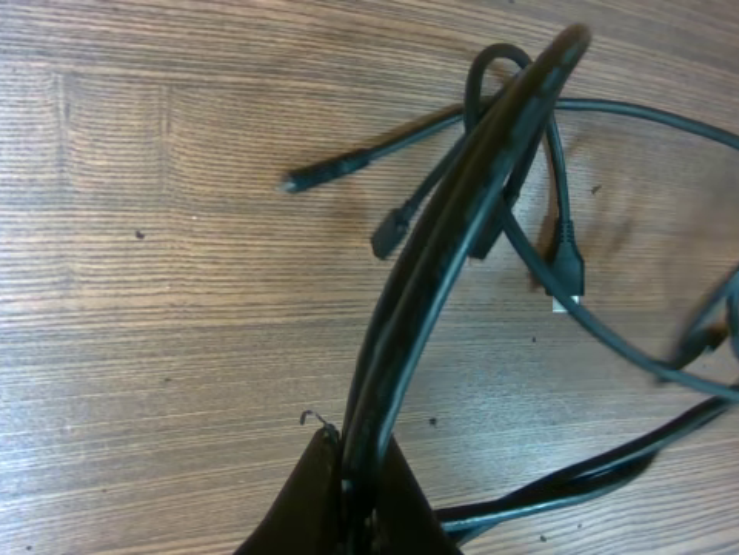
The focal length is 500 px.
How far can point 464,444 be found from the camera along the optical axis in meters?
0.311

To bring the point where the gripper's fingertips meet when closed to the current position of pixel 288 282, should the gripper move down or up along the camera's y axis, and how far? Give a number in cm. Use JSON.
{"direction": "up", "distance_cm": 3.1}

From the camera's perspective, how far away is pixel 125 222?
0.662 feet

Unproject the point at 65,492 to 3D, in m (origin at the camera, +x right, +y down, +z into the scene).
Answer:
(-0.141, 0.100, 0.226)

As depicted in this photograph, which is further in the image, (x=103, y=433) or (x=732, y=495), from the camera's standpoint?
(x=732, y=495)

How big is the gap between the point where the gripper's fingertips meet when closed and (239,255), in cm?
14.6

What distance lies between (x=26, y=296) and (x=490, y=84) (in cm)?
22.7

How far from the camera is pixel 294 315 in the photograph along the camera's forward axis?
242 millimetres

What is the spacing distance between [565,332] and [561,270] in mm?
44

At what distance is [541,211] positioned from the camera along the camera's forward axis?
27.9 cm

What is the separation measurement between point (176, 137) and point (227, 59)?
0.123 ft

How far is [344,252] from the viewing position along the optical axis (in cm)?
24.2

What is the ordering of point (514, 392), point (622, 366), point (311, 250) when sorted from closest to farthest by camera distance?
point (311, 250)
point (514, 392)
point (622, 366)

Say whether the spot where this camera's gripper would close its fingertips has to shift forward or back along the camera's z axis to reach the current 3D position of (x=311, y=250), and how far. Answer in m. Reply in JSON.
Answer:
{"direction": "forward", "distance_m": 0.140}

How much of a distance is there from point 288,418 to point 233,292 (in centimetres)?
7.6

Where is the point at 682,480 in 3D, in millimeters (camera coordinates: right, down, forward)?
(260, 168, 416)

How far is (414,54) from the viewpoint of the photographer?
0.741 ft

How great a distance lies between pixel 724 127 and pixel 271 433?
0.326 m

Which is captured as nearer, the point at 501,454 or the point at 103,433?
the point at 103,433

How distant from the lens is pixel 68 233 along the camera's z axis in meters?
0.195

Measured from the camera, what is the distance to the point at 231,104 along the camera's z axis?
0.668 ft

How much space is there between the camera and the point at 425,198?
248 millimetres

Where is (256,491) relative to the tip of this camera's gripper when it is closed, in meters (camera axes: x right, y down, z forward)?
(-0.057, 0.080, 0.169)

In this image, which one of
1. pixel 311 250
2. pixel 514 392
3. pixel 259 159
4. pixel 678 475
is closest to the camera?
pixel 259 159

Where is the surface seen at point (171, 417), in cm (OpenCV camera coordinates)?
(-9.4, 6.6, 23.4)

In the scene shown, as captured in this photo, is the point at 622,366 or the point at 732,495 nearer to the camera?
the point at 622,366

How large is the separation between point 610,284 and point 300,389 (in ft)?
0.665
